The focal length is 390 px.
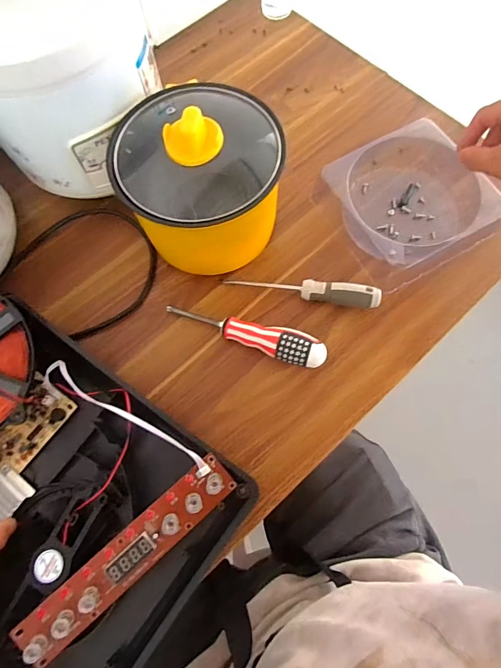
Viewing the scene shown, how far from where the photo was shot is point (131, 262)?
0.478m

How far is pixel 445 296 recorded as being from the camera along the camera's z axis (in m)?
0.449

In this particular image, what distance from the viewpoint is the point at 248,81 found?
1.896ft

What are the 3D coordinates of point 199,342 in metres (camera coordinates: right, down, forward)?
(-0.059, 0.010, 0.450)

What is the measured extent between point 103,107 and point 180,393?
305mm

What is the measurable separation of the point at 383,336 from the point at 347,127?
12.15 inches

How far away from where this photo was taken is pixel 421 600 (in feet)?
1.121

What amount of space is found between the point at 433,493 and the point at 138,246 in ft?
1.947

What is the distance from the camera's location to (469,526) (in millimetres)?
599

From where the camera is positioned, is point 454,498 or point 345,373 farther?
point 454,498

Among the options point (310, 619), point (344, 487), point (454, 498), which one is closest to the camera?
point (310, 619)

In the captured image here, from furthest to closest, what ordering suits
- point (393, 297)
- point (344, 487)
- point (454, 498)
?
point (454, 498)
point (344, 487)
point (393, 297)

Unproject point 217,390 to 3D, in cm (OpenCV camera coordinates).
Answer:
(-3.7, 6.3, 43.4)

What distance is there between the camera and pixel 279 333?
41.1 centimetres

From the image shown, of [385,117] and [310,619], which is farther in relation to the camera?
[385,117]

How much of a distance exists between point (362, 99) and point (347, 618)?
2.065 feet

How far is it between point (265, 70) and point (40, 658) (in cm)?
73.1

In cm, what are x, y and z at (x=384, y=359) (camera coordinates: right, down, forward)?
(14.7, 2.8, 42.8)

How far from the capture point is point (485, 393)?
23.54 inches

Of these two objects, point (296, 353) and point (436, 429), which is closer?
point (296, 353)

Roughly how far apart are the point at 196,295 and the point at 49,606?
32.2 centimetres

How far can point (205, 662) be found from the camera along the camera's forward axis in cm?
47.2

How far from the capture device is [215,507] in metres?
0.351
